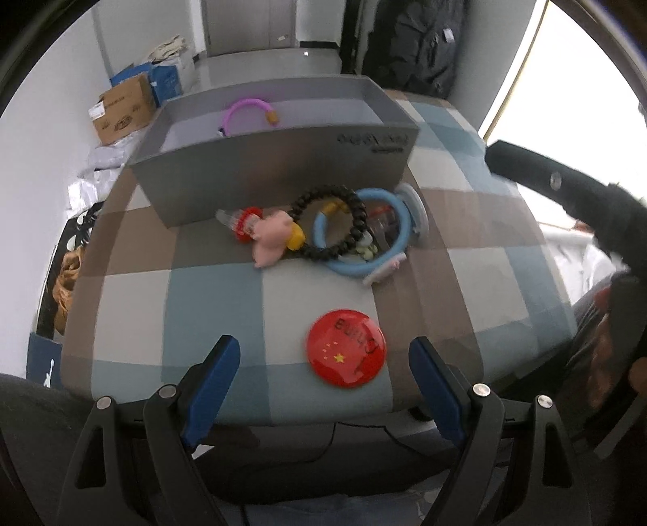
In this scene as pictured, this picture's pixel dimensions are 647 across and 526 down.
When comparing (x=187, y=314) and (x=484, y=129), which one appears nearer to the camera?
(x=187, y=314)

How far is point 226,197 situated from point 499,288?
0.658 ft

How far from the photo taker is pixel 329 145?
0.428ft

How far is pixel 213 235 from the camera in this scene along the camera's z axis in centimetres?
15.3

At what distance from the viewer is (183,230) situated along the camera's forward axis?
0.153 metres

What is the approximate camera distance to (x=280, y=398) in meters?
0.112

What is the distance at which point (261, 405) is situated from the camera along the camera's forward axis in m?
0.110

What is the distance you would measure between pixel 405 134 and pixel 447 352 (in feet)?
0.440

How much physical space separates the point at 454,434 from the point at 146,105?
46.53 inches

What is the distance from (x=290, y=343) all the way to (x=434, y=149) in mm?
233

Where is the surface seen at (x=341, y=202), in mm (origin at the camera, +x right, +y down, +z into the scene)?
(11, -45, 147)

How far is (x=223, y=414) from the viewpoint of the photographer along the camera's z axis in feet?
0.347

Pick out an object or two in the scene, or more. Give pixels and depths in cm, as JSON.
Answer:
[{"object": "red badge", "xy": [347, 349], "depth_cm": 12.0}]

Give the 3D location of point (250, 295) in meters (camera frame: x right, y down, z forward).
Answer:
(-0.041, 0.011, 0.137)

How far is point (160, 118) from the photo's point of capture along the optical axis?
13.2 cm

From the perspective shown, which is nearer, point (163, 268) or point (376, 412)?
point (376, 412)

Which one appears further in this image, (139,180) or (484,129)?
(484,129)

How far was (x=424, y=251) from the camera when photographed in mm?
159
